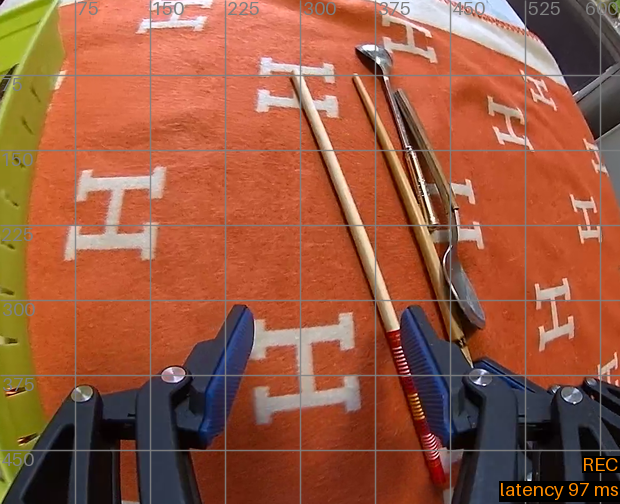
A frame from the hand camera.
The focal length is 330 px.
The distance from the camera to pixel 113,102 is 142 millimeters.
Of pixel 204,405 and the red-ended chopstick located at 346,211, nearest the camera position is pixel 204,405.
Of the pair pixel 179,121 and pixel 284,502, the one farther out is pixel 179,121.
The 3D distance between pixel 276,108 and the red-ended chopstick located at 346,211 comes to 69 millimeters.
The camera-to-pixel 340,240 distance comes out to 152 millimeters.
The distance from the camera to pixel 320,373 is 135 millimeters.
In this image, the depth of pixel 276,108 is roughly 163 millimeters.
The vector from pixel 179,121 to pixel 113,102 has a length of 44 millimeters.
